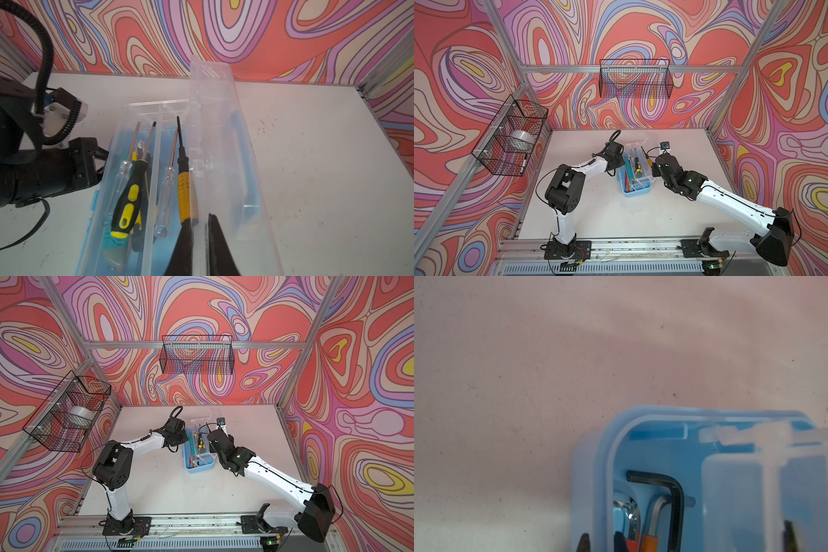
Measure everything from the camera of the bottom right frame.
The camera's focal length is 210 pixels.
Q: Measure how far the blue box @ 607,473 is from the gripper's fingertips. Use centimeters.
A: The fingertips are 3.9 centimeters from the blue box @ 607,473.
